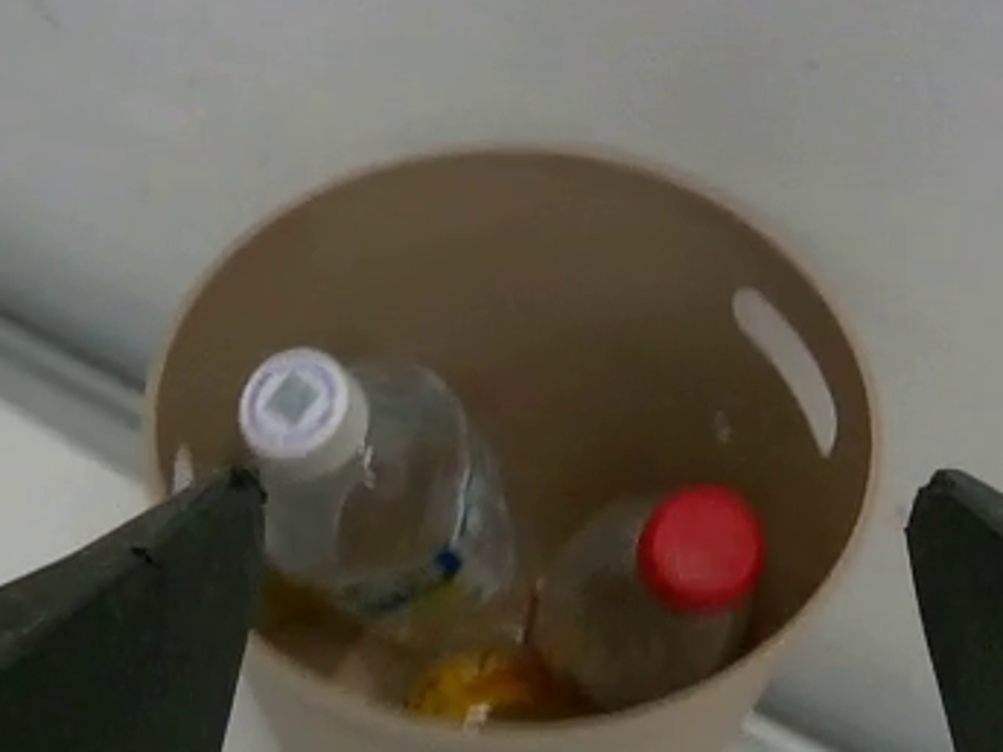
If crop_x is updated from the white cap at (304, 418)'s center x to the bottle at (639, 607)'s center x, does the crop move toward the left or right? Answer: right
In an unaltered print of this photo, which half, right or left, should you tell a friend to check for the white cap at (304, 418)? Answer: left
